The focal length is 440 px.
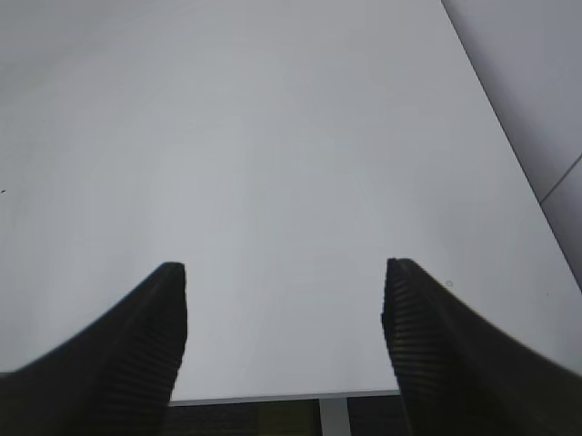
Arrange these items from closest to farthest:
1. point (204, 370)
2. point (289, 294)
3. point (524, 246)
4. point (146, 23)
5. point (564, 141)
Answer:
point (204, 370)
point (289, 294)
point (524, 246)
point (564, 141)
point (146, 23)

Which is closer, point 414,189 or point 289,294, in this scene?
point 289,294

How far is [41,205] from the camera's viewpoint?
406 millimetres

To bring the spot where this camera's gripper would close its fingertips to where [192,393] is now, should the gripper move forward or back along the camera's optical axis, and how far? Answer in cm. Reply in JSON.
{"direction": "forward", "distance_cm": 20.3}

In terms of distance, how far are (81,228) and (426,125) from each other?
0.373 metres

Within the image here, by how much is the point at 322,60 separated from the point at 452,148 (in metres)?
0.197

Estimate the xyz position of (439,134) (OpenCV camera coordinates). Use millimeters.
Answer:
(164, -75, 502)

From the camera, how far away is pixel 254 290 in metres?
0.374

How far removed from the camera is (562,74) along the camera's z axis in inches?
18.38

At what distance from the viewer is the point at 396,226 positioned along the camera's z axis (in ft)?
1.389

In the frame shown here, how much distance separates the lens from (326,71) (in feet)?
1.810

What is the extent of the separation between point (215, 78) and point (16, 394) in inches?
19.58

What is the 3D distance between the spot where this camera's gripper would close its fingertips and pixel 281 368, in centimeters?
24.1

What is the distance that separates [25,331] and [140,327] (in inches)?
12.45

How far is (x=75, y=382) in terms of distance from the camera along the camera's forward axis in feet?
0.223

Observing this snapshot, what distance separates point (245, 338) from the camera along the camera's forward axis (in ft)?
1.150

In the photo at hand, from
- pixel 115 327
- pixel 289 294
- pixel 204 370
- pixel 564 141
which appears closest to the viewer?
pixel 115 327

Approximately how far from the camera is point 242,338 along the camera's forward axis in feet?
1.150

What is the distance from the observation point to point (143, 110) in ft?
1.599

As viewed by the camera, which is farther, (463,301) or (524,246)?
(524,246)

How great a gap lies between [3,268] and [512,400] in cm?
40.7

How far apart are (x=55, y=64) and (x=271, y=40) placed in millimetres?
259

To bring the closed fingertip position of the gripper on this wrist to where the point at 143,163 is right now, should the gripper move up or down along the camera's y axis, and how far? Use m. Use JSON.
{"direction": "up", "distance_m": 0.063}

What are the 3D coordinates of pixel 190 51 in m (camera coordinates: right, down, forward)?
(-0.127, -0.186, 0.553)

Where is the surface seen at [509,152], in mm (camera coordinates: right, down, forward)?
(238, -54, 494)

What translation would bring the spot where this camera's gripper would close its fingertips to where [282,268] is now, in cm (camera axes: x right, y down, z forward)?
(-0.8, 3.3, 26.7)
